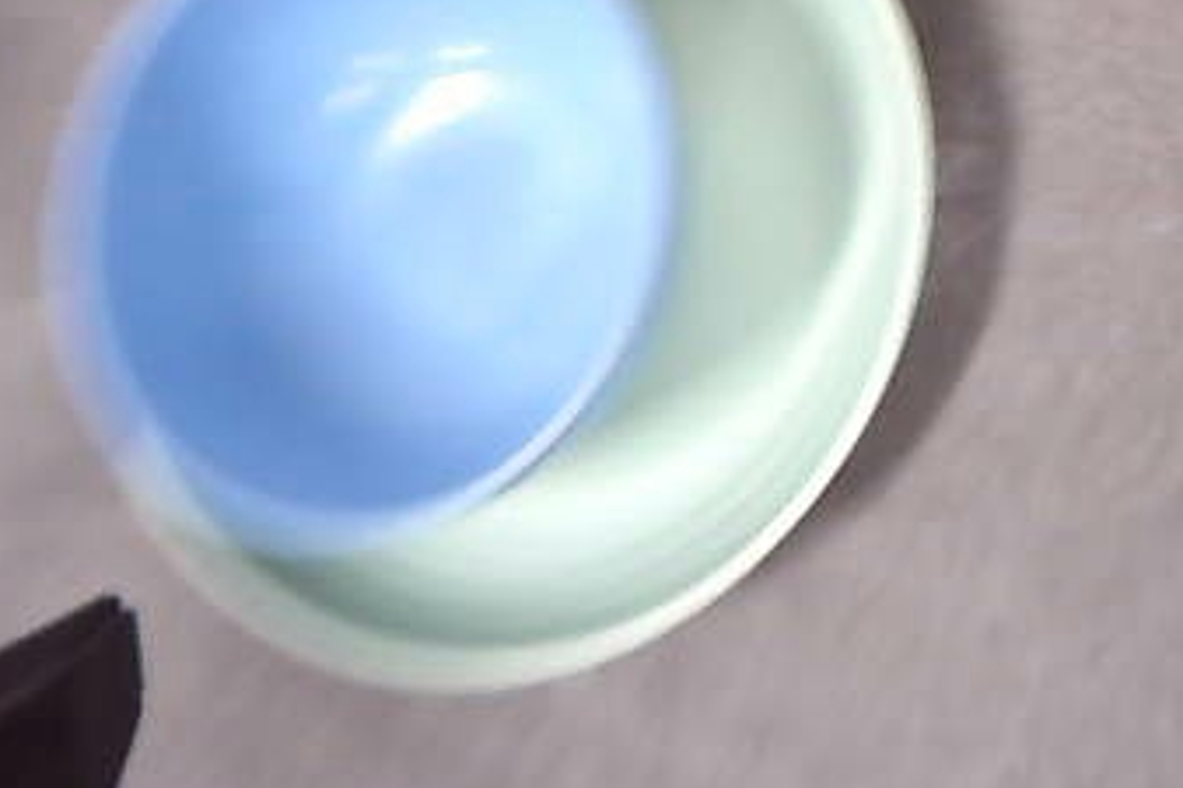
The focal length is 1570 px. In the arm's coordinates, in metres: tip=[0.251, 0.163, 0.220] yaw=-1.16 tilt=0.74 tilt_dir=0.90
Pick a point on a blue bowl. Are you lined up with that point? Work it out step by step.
Blue bowl: at (365, 183)
Spot straight below the gripper: (1127, 684)
Offset right in the picture ≈ -0.159 m
Offset up in the picture ≈ 0.110 m
Picture right, in the arm's axes = (cos(yaw), sin(yaw)) = (cos(-1.16), sin(-1.16)) = (0.399, -0.917)
Picture up, in the arm's axes = (-sin(yaw), cos(yaw)) = (0.917, 0.399)
Move = offset right × picture right + offset up × picture up = -0.159 × (0.399, -0.917) + 0.110 × (0.917, 0.399) = (0.037, 0.190) m
Target = tip + move = (0.251, 0.163) + (0.037, 0.190) = (0.288, 0.353) m
Distance to move = √(0.037² + 0.190²) = 0.194 m
Lined up (within 0.02 m)? 0.194 ≥ 0.02, so no
